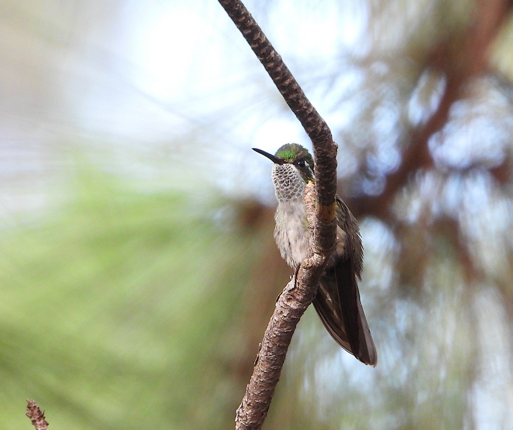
[request] How much more distant from the viewpoint is the hummingbird located at (338, 265) than point (93, 177)?
1: 1.7 inches
2: 3.4 inches
[reply] 1: 1.7 inches
[request] Depth estimate for point (441, 271), please.
1: 11.4 inches
2: 5.5 inches
3: 7.9 inches
4: 16.4 inches
[reply] 1: 11.4 inches
[request] Need depth of point (407, 123) from the camera.
1: 5.4 inches
2: 23.2 inches
3: 11.2 inches
4: 2.6 inches
[reply] 3: 11.2 inches
[request] Please compute the straight-line distance between point (407, 123) and the hummingbird located at (338, 265).
1: 2.5 inches
2: 0.3 inches
3: 1.2 inches
4: 0.6 inches
[reply] 1: 2.5 inches
[request] How far does the camera sit from point (509, 152)?
1: 11.0 inches
2: 7.4 inches
3: 5.0 inches
[reply] 1: 11.0 inches
[request] Could you tell me how far apart point (509, 152) and point (93, 177) really are?
1: 5.9 inches
2: 4.0 inches
[reply] 1: 5.9 inches
